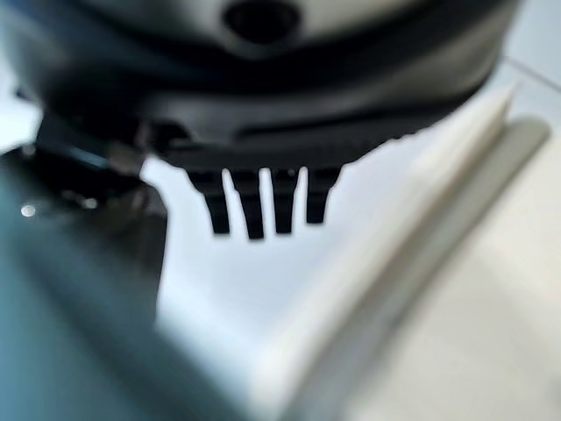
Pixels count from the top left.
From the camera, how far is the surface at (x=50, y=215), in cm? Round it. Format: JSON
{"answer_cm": 6}

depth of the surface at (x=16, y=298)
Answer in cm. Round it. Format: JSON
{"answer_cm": 6}

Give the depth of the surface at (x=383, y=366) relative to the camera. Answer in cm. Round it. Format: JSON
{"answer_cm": 28}

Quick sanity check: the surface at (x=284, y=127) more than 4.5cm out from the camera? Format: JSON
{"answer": true}

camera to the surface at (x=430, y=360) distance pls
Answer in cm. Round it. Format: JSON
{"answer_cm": 26}

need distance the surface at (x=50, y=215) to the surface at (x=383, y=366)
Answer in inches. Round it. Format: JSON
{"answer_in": 12}

